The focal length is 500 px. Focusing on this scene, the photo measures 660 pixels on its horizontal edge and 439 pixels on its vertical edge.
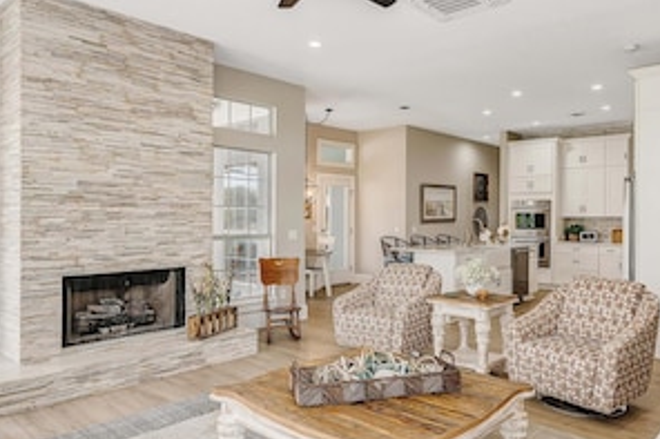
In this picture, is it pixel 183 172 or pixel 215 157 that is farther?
pixel 215 157

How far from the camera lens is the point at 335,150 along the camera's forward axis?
29.2 ft

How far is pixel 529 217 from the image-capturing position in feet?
27.5

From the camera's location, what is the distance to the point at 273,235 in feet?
19.7

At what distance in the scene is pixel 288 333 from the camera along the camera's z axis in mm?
5682

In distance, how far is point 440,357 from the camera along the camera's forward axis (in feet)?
8.55

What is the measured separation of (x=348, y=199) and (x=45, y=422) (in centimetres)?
630

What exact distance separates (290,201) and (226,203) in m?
0.79

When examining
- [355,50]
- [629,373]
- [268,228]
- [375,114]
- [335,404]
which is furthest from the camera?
[375,114]

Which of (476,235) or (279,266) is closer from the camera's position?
(279,266)

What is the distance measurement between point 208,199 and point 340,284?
4421mm

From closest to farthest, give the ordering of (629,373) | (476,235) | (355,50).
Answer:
1. (629,373)
2. (355,50)
3. (476,235)

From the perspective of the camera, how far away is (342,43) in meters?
4.63

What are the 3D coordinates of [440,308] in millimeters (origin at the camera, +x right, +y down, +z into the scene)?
(955, 744, 4113)

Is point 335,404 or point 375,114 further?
point 375,114

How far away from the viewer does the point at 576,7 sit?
359cm

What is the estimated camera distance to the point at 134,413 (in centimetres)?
346

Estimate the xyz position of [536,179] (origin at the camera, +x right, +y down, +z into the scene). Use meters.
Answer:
(3.60, -0.69, 8.28)

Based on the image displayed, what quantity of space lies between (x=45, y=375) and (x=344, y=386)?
251cm

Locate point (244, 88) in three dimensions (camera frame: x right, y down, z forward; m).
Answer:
(-0.91, -1.47, 5.70)

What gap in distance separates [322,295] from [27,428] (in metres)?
5.25

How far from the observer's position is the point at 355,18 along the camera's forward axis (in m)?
4.04

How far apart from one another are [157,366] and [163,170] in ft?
5.52
